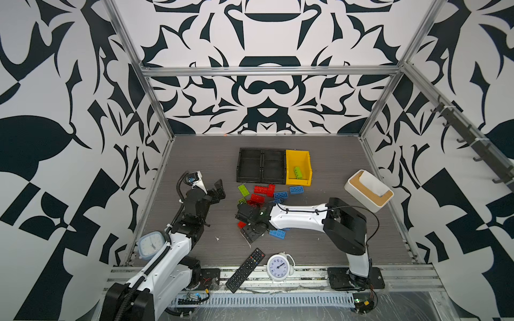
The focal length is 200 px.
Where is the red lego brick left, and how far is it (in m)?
(260, 189), 0.985 m
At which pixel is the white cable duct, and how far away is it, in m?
(345, 298), 0.721 m
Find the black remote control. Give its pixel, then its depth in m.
(247, 269), 0.766 m
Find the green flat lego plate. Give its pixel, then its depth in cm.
(242, 188), 99.6 cm
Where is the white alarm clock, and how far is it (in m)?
(280, 267), 0.757 m
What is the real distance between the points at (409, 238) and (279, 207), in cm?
70.9
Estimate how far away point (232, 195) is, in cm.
97.9
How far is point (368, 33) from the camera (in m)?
0.84
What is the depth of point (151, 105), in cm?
107.9
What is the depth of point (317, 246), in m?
0.84
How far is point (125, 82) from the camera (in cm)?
88.5
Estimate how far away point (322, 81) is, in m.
1.03
